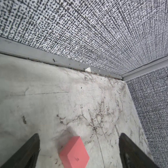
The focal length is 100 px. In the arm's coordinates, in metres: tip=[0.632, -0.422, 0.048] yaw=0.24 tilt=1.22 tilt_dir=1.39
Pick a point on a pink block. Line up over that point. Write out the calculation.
Pink block: pixel (74, 153)
Where the gripper would land: (54, 141)
Offset right in the image ≈ 0.021 m
Offset up in the image ≈ -0.011 m
Image right, in the arm's axes = (cos(yaw), sin(yaw)) = (cos(0.24), sin(0.24)) = (0.971, 0.238)
Image up, in the arm's axes = (-sin(yaw), cos(yaw)) = (-0.238, 0.971)
Move = offset right × image right + offset up × image up = 0.021 × (0.971, 0.238) + (-0.011) × (-0.238, 0.971) = (0.023, -0.006) m
New position = tip + move = (0.632, -0.422) + (0.023, -0.006) = (0.655, -0.428) m
Distance to move = √(0.023² + (-0.006)²) = 0.024 m
Lined up before moving (within 0.02 m)? 0.024 ≥ 0.02, so no
